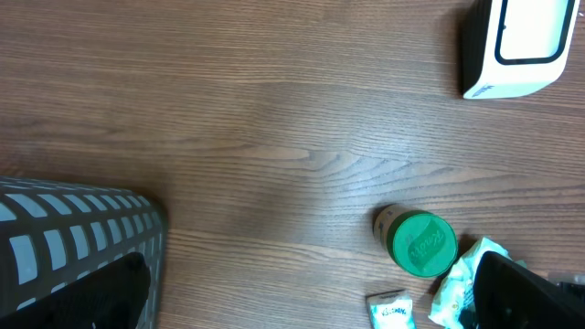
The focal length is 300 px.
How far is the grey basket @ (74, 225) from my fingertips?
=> 0.182 metres
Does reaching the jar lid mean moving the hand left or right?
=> right
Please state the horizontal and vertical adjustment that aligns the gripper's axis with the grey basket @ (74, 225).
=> left by 0.149 metres, then down by 0.053 metres
